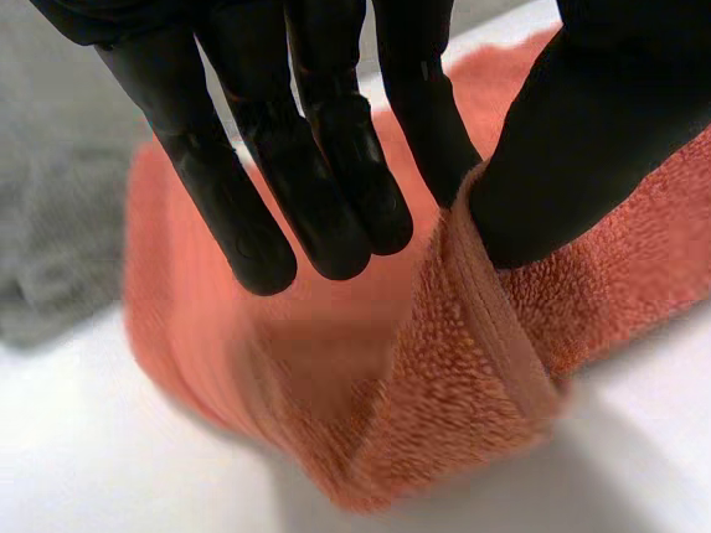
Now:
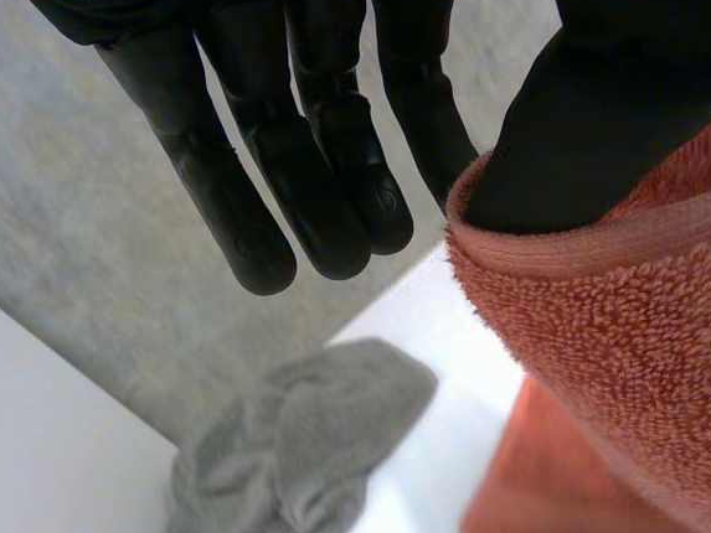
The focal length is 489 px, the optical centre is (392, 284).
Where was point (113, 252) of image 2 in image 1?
out of view
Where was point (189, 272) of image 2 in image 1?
[18, 15]
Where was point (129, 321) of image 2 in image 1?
out of view
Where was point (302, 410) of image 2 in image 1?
[86, 179]
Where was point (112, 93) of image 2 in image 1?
out of view
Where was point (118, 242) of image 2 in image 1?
out of view
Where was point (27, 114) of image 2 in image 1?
out of view
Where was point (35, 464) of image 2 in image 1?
out of view
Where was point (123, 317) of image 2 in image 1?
out of view
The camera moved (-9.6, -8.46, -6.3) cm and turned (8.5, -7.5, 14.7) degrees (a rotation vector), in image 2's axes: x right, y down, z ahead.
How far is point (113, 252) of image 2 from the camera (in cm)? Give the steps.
In image 1: out of view, so can't triangulate
Depth by eye ≈ 61.2 cm
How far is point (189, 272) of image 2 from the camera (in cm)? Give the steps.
In image 1: (18, 15)
Lens distortion: small
Corrected for the turn = (18, 15) rotated by (-8.5, 7.5, -14.7) degrees = (87, 201)
Disparity in x = 87 - 189 = -102 px
Pixels from centre = 87 - 392 = -305 px
Depth = (focal length × move right - pixels from centre × move ahead) / disparity = (489 × (-9.6) - (-305) × (-6.3)) / (-102) = (-4694.4 - 1921.5) / (-102) = -6615.9 / (-102) = 64.9 cm
